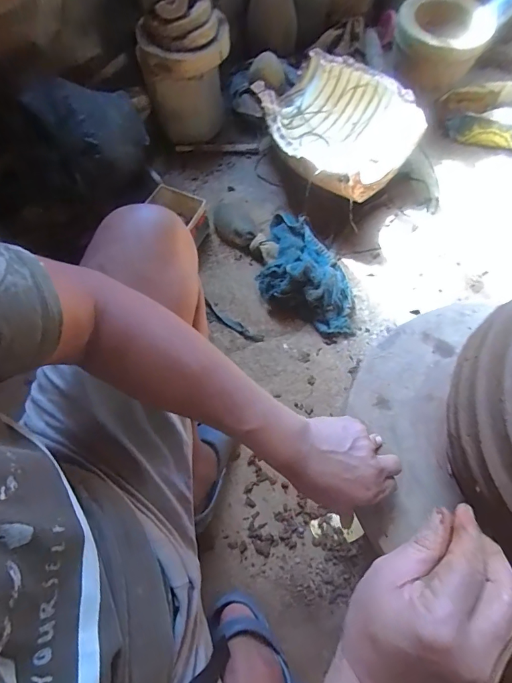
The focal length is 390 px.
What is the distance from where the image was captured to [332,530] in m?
0.69

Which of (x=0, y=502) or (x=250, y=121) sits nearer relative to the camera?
(x=0, y=502)

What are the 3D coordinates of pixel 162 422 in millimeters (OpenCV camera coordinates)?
(-111, 96, 464)

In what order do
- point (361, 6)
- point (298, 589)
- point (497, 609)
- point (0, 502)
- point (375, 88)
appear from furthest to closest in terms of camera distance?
1. point (361, 6)
2. point (375, 88)
3. point (298, 589)
4. point (497, 609)
5. point (0, 502)

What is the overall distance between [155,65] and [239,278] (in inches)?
19.03

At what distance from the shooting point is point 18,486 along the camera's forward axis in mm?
232

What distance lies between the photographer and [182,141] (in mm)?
989

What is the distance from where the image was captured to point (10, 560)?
21.3cm

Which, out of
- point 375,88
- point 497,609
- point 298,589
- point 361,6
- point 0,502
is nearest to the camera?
point 0,502

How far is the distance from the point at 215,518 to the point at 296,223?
0.63 metres

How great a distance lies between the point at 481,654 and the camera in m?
0.23

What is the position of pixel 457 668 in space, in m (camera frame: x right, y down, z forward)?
(0.118, 0.192, 0.229)

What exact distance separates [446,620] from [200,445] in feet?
1.48

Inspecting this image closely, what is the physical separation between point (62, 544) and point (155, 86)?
0.92 metres

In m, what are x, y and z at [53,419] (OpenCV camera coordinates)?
(-0.224, 0.086, 0.431)

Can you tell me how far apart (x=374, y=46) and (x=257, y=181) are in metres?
0.53

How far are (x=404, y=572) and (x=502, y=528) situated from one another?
0.307 feet

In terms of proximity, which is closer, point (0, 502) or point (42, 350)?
point (0, 502)

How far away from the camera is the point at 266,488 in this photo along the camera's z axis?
0.72 meters

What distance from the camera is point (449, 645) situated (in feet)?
0.76

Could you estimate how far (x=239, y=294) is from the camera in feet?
2.82

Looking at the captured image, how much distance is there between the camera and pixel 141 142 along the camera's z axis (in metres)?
0.81

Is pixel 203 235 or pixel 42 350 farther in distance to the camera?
pixel 203 235
